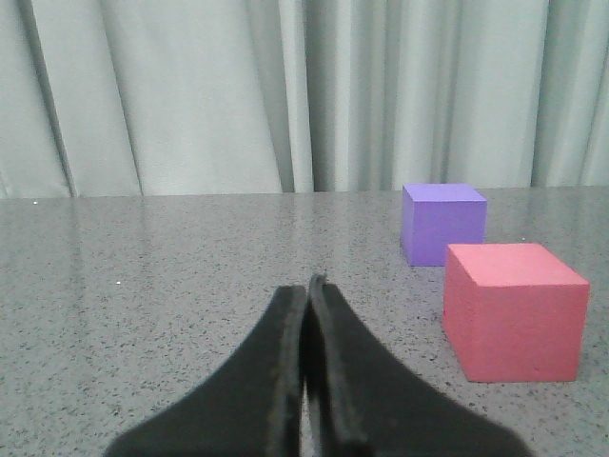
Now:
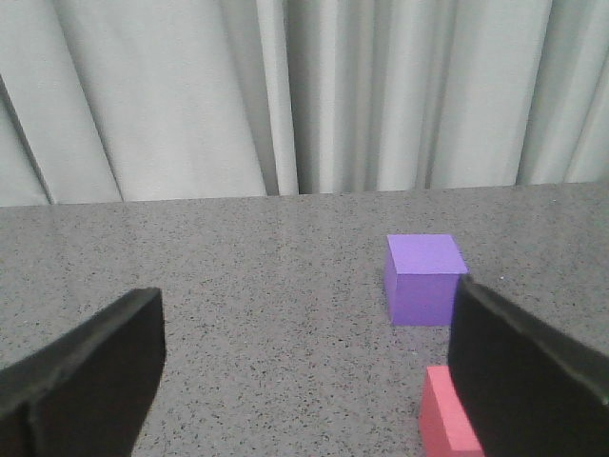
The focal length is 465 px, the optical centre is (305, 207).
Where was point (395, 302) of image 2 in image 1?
[413, 236]
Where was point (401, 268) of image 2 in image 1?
[418, 198]
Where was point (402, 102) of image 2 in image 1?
[413, 100]
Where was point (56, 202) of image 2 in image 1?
[79, 195]
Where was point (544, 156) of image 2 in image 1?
[557, 158]
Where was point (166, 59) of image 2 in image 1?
[195, 57]
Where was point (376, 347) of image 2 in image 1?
[394, 278]
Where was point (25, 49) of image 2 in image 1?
[70, 42]
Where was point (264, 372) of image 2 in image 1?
hidden
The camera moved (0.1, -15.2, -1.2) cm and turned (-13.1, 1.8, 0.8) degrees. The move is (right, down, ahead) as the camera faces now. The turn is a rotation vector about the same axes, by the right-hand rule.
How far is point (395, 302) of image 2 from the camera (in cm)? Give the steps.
Same point in image 1: (413, 236)
Lens distortion: small
Corrected for the turn = (413, 236) rotated by (13.1, -1.8, -0.8) degrees = (399, 128)
Shift in y = 128 - 302 = -174 px
Pixels from centre = 128 - 207 = -79 px
Depth = (focal length × move down - pixels from centre × move ahead) / shift = (465 × (-15.2) - (-79) × (-1.2)) / (-174) = (-7068 - 94.8) / (-174) = -7162.8 / (-174) = 41.2 cm
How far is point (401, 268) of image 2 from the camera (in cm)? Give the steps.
Same point in image 1: (418, 198)
Lens distortion: small
Corrected for the turn = (418, 198) rotated by (13.1, -1.8, -0.8) degrees = (405, 88)
Shift in y = 88 - 268 = -180 px
Pixels from centre = 88 - 207 = -119 px
Depth = (focal length × move down - pixels from centre × move ahead) / shift = (465 × (-15.2) - (-119) × (-1.2)) / (-180) = (-7068 - 142.8) / (-180) = -7210.8 / (-180) = 40.1 cm
